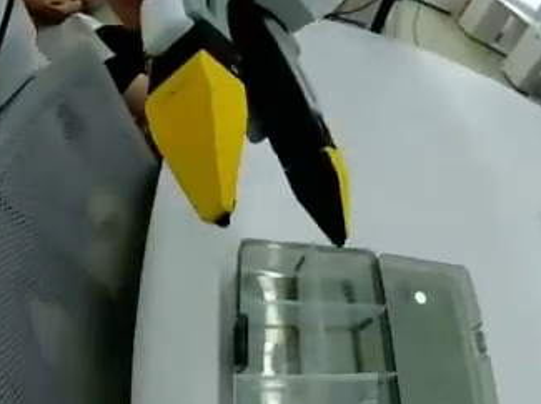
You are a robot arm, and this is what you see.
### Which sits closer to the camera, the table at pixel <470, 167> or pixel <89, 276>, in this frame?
pixel <89, 276>

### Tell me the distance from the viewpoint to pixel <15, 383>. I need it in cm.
15.7 centimeters

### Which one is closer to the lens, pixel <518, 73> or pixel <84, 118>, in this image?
pixel <84, 118>

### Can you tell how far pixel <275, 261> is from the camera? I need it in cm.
29.5 centimeters

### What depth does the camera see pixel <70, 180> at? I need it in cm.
25.0 centimeters

